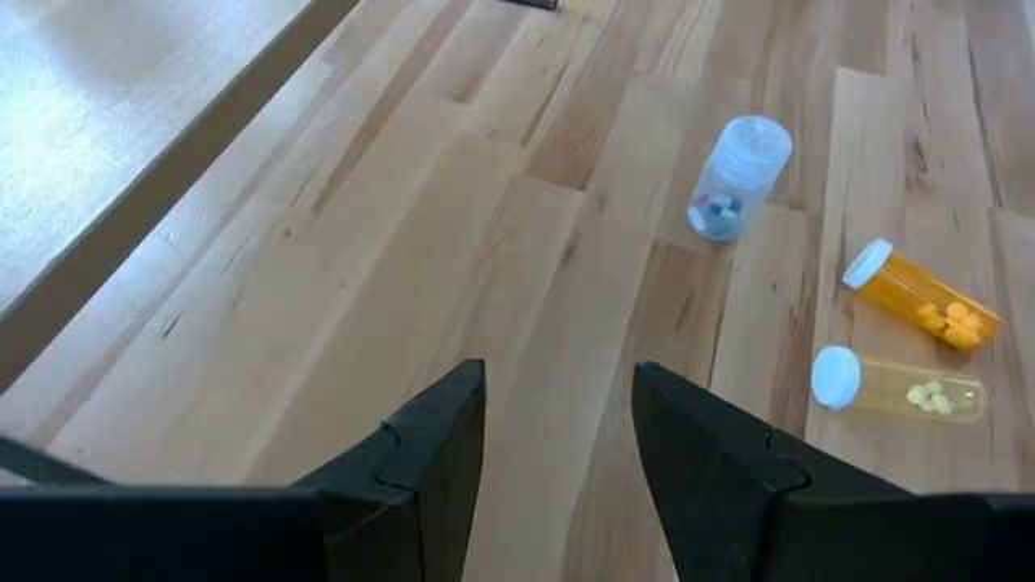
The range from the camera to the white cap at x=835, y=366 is 23.0 centimetres.
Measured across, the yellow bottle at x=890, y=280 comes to 2.3 centimetres.
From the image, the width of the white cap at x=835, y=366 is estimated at 2.1 centimetres.
